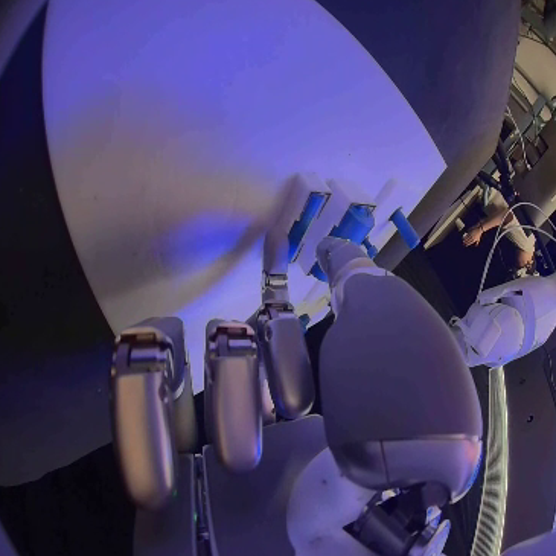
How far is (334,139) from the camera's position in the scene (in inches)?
4.09

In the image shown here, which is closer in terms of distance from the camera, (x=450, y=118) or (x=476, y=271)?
(x=450, y=118)

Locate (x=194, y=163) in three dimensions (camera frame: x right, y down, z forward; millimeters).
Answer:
(-34, -37, 76)

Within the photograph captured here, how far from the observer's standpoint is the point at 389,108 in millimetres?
103

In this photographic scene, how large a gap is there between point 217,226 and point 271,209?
3.4cm

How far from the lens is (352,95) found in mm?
86

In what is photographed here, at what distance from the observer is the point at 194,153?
7.2 centimetres

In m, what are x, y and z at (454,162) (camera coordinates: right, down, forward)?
(0.283, -0.164, 0.239)

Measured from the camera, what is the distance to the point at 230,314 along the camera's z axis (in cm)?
18.3

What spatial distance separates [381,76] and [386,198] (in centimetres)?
12.2

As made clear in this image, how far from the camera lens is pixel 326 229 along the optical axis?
136 millimetres

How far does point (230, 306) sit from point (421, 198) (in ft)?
0.958

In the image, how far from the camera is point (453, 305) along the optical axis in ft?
6.620

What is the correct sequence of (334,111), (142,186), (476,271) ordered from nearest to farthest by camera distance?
(142,186), (334,111), (476,271)

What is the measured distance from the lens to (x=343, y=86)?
8.0 centimetres

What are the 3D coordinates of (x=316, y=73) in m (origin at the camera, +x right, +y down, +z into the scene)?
(0.014, -0.070, 0.071)

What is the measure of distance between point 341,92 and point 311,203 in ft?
0.167

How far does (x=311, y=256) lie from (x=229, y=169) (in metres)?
0.086

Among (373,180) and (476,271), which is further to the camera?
(476,271)

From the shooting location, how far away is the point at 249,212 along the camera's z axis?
0.368ft

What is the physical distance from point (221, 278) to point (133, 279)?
5.9 cm

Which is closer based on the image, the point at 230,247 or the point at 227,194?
the point at 227,194

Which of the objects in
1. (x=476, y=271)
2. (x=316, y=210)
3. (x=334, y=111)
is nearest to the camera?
(x=334, y=111)
